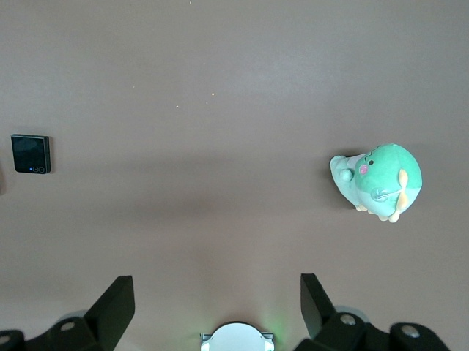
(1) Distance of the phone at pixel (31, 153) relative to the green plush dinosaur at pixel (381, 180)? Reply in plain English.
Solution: Estimated: 0.698 m.
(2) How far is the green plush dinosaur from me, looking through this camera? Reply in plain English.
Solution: The camera is 0.453 m from the green plush dinosaur.
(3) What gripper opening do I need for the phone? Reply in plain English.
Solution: It's about 0.079 m across.
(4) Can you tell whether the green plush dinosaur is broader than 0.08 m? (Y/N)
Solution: Y
